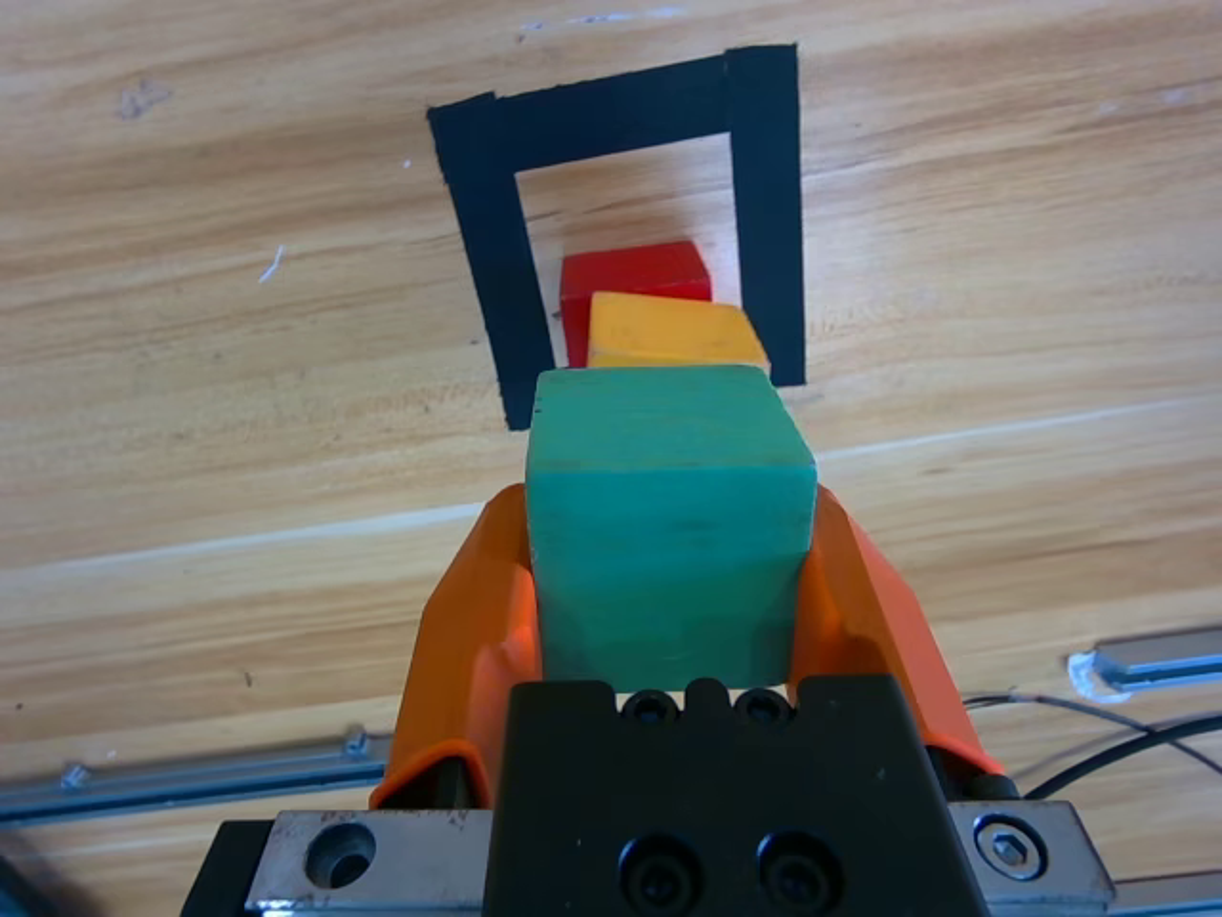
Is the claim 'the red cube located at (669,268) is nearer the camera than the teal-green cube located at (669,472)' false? yes
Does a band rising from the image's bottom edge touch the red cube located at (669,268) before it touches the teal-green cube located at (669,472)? no
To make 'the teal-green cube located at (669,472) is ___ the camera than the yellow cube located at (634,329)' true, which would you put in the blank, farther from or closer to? closer to
